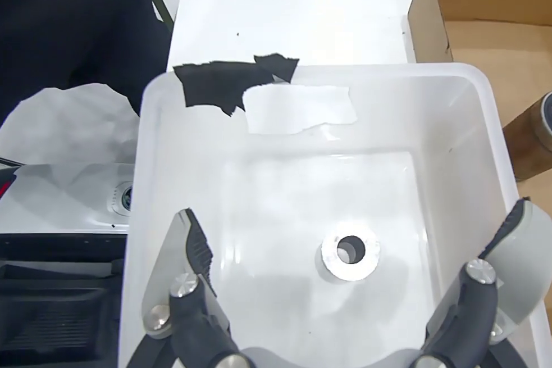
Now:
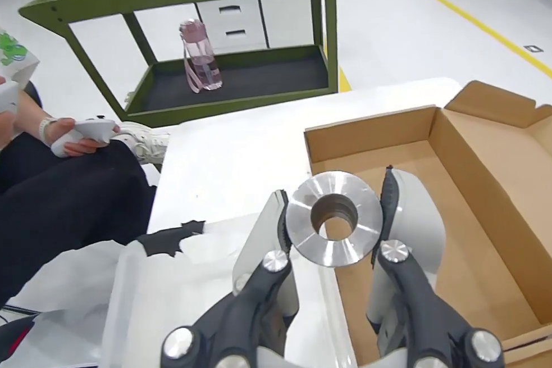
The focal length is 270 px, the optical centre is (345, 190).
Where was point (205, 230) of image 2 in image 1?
[295, 76]
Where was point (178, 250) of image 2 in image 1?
[239, 105]
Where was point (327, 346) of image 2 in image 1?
[423, 271]
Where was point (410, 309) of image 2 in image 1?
on the gripper
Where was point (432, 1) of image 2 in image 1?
out of view
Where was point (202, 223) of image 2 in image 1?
[294, 62]
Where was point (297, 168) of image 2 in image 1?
[386, 25]
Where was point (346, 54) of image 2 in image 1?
out of view
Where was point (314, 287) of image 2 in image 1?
[409, 195]
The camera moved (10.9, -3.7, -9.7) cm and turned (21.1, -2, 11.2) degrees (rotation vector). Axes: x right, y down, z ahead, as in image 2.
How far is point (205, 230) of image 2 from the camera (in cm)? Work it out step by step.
In image 1: (295, 76)
Lens distortion: small
Without the rotation = (295, 76) rotated by (-21.1, 2, -11.2) degrees = (298, 191)
Disparity in x = 298 − 205 = 93 px
Pixels from centre = 298 − 345 = -47 px
Depth = (focal length × move right − pixels from centre × move ahead) ÷ disparity = (270 × 10.9 − (-47) × (-9.7)) ÷ 93 = (2943 − 455.9) ÷ 93 = 2487.1 ÷ 93 = 26.7 cm
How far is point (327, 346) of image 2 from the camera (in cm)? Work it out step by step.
In image 1: (423, 271)
Lens distortion: small
Without the rotation = (423, 271) rotated by (-21.1, 2, -11.2) degrees = (478, 377)
Disparity in x = 478 − 327 = 151 px
Pixels from centre = 478 − 345 = 133 px
Depth = (focal length × move right − pixels from centre × move ahead) ÷ disparity = (270 × 10.9 − 133 × (-9.7)) ÷ 151 = (2943 − (-1290.1)) ÷ 151 = 4233.1 ÷ 151 = 28.0 cm
